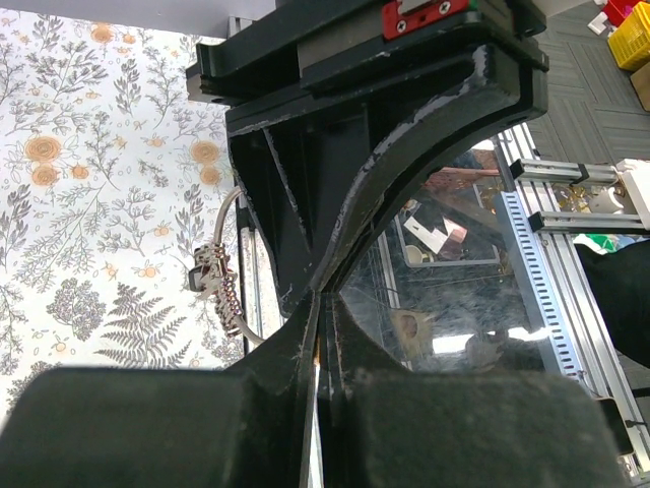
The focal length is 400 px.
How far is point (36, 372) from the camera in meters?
0.412

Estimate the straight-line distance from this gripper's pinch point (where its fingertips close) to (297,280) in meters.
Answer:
0.015

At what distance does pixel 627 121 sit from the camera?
8.092 feet

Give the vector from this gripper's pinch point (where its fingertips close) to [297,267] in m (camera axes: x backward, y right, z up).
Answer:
(-0.010, -0.008, 0.011)

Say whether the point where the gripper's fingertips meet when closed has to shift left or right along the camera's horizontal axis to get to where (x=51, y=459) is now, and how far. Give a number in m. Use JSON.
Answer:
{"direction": "left", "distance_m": 0.017}

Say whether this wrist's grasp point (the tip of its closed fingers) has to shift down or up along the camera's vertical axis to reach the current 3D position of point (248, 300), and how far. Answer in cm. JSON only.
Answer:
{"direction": "down", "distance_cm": 4.7}

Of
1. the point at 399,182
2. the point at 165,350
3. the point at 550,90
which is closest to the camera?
the point at 399,182

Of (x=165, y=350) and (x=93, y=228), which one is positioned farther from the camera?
(x=93, y=228)

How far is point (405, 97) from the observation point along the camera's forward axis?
10.8 centimetres

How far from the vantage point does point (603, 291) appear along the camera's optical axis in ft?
2.336

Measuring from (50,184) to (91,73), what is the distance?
0.194 meters

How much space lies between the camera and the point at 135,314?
46.2cm

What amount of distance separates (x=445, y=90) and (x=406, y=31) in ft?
0.064

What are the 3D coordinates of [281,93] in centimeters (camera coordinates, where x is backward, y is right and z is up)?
(-12.8, -1.5, 5.1)

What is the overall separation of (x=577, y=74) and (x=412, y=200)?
2605mm

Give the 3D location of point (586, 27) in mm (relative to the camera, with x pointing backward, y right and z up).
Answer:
(-2811, 1868, 1595)

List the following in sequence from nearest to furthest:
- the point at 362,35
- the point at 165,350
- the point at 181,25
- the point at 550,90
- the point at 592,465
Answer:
the point at 592,465 → the point at 362,35 → the point at 165,350 → the point at 181,25 → the point at 550,90

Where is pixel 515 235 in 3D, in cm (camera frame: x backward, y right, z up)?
(-69.3, 33.2, 2.5)

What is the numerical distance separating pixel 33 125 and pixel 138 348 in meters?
0.334

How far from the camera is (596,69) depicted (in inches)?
103.18

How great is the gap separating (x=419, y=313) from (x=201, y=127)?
42.5cm

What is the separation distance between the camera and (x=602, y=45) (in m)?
2.772

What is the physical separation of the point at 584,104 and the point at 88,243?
2.845 m

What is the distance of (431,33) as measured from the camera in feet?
0.276

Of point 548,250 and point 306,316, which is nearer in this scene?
point 306,316

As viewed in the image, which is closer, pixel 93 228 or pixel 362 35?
pixel 362 35

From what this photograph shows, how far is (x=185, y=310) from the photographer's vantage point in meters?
0.480
